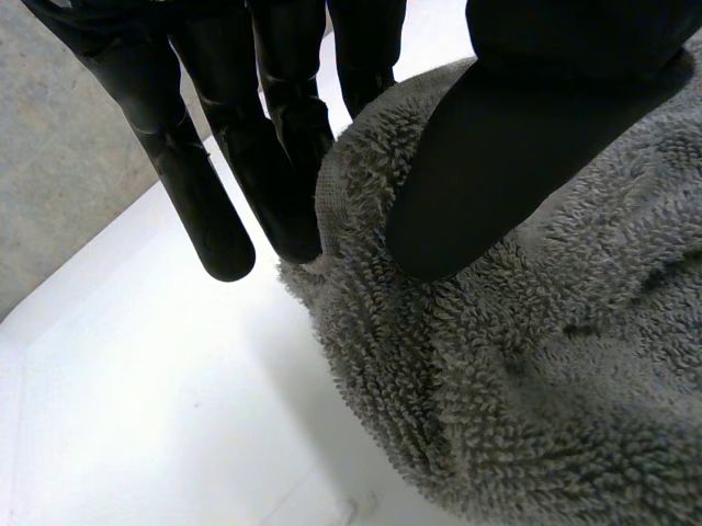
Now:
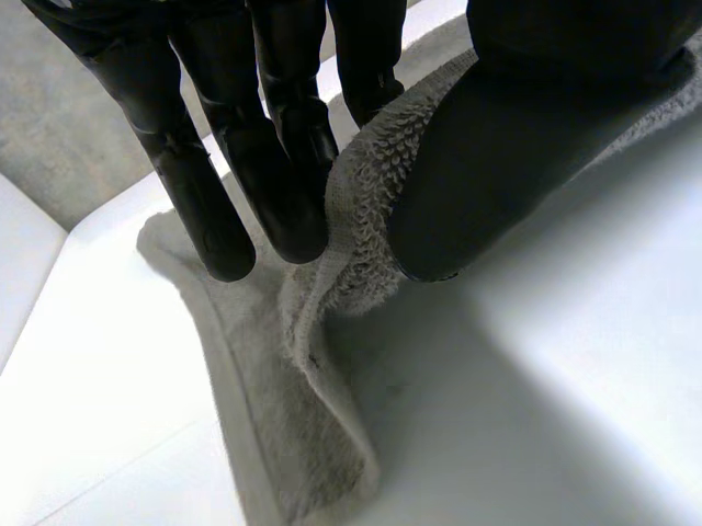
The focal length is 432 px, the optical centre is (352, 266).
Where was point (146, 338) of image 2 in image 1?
[132, 450]
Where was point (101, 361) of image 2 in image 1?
[82, 490]
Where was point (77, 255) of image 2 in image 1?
[11, 363]
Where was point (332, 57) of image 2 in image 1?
hidden
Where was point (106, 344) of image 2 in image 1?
[83, 468]
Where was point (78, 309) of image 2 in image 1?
[32, 430]
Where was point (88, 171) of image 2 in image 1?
[3, 263]
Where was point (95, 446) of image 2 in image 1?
out of view
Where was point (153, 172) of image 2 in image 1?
[80, 250]
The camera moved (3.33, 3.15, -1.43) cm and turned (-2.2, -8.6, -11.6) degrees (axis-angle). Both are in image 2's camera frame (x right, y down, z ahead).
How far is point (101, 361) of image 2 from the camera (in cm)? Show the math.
In image 1: (82, 490)
Lens distortion: small
Without the rotation = (82, 490) rotated by (2.2, 8.6, 11.6) degrees = (135, 406)
Parallax in y = 406 - 361 = 45 px
Pixels from centre = 406 - 266 = 140 px
Depth = (focal length * move down - pixels from centre * move ahead) / parallax = (432 * 3.15 - 140 * (-1.43)) / 45 = (1360.8 - (-200.2)) / 45 = 1561 / 45 = 34.7 cm
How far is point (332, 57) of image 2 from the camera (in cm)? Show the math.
In image 1: hidden, so can't triangulate
Depth ≈ 66.5 cm
